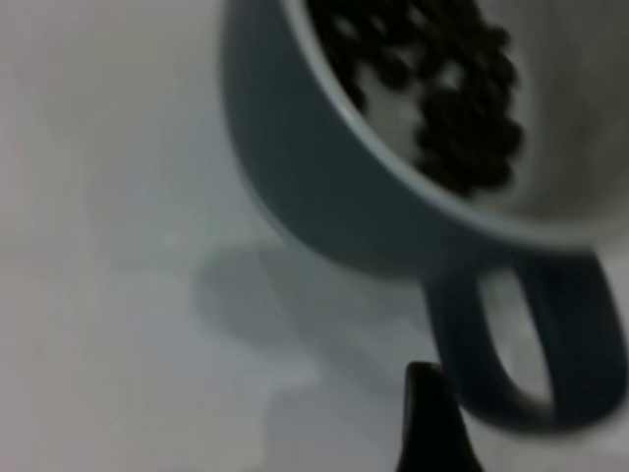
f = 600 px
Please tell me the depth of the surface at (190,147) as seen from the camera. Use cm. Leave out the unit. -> 17.3
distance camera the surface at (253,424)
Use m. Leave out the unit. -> 0.175
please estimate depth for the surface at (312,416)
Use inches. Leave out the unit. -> 7.0
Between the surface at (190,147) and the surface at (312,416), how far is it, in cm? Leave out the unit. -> 8.7
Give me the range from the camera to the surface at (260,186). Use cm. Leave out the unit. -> 17.5
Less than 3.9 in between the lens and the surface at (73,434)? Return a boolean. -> false
